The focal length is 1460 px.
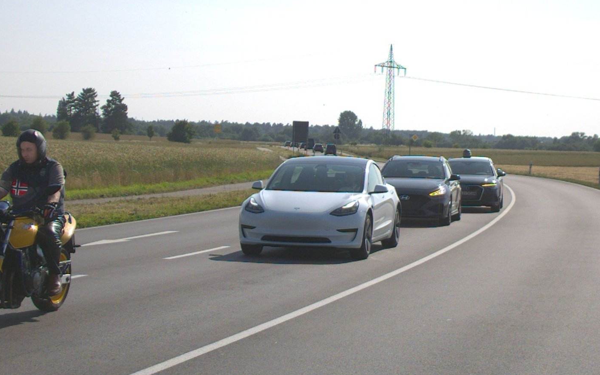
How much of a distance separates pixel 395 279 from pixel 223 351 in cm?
684

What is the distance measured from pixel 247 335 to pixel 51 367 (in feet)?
7.72

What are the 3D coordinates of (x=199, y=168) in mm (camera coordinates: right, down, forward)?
(-4593, -862, 66664)

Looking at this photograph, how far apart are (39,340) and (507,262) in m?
10.6

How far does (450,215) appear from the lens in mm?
30942

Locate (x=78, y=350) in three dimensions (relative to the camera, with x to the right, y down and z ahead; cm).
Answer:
(-164, 120, 1084)

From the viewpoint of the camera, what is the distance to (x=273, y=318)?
13.2 meters

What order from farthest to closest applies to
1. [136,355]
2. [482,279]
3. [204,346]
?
[482,279] → [204,346] → [136,355]

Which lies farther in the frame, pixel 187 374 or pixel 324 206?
pixel 324 206

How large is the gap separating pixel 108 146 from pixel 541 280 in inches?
1867

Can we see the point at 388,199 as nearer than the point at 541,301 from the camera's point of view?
No

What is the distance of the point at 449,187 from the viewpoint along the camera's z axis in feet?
102

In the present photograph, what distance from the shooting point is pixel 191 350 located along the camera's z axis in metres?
10.9

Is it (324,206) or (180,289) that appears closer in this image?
(180,289)

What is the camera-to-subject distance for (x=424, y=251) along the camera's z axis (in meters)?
22.4

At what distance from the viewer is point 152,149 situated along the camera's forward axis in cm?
6154

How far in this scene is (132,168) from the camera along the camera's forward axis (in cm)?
5665

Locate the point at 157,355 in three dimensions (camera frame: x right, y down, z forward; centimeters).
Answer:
(-105, 123, 1080)

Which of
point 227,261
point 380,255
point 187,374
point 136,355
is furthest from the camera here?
point 380,255

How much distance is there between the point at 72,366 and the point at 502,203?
30.0 meters

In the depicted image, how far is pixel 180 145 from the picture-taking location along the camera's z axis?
66887 mm

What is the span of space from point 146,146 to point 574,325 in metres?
55.9

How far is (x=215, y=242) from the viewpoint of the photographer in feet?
76.8
